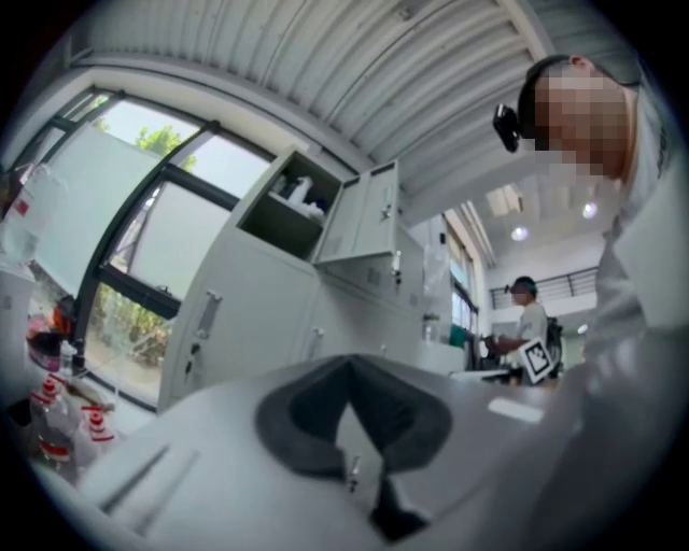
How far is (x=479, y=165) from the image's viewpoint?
1064mm

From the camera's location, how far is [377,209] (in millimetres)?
461

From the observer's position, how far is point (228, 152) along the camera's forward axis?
1.039 metres

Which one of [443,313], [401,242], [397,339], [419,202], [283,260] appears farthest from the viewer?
[419,202]

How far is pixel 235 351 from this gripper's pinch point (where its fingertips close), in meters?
0.367

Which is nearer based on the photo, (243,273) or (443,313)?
(243,273)

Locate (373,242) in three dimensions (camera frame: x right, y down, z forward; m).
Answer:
(0.070, -0.085, 0.403)

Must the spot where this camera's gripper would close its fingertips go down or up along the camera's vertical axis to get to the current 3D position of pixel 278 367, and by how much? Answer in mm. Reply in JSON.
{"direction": "down", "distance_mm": 186}

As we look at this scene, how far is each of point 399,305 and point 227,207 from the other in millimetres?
1323

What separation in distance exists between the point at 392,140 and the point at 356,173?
1.572 feet

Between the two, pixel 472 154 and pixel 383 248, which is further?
pixel 472 154

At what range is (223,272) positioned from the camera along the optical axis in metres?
0.343

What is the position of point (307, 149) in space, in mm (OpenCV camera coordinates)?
(-327, -1090, 1156)

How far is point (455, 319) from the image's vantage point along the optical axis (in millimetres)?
3266

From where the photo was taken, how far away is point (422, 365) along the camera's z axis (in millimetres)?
704

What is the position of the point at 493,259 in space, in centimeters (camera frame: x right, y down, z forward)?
(591.1, -65.0, 512.4)

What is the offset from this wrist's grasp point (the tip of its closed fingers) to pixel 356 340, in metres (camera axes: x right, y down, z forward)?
(0.031, 0.169, 0.424)

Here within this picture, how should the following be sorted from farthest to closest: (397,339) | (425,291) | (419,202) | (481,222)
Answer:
(481,222), (419,202), (425,291), (397,339)

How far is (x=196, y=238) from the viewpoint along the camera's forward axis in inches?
33.92

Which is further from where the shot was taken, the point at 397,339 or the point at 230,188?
the point at 230,188

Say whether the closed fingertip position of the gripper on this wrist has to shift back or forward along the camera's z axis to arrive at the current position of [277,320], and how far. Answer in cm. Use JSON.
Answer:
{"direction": "forward", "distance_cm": 29.0}

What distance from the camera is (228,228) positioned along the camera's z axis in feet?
1.202

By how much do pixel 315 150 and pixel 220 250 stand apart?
4.414 ft

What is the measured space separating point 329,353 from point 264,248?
365 millimetres

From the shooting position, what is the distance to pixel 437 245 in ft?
7.677

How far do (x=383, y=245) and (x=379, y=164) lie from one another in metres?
1.629

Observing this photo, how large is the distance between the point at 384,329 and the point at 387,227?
41.0 cm
